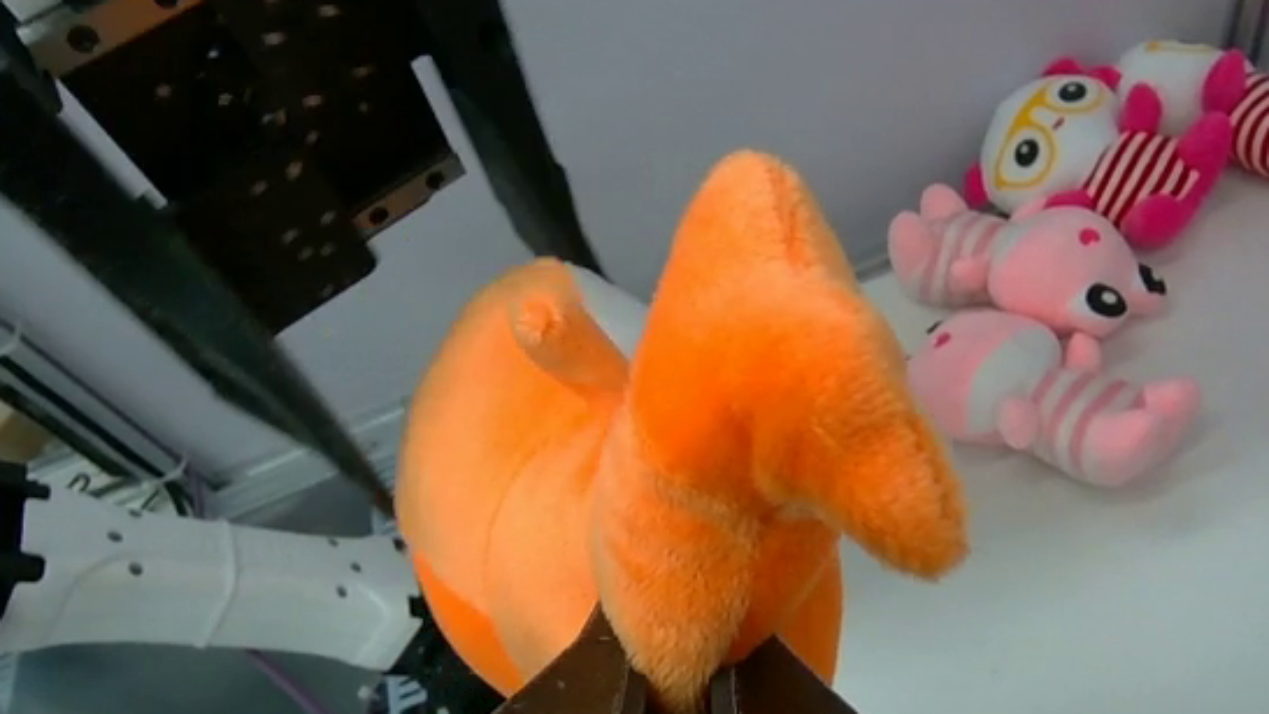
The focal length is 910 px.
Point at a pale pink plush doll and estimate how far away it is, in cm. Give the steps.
Position in the image: (1060, 266)
Edges: (891, 227), (1166, 286)
Span in the image = √((1166 − 891)² + (286 − 227)²) = 281 px
Physical span ≈ 20.4 cm
Depth = focal length × physical span / span in the image = 910 × 20.4 / 281 = 66.1 cm
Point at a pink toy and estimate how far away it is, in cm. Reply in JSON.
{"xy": [993, 375], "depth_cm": 60.6}
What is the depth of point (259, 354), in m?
0.208
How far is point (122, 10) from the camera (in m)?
0.184
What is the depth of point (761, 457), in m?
0.091
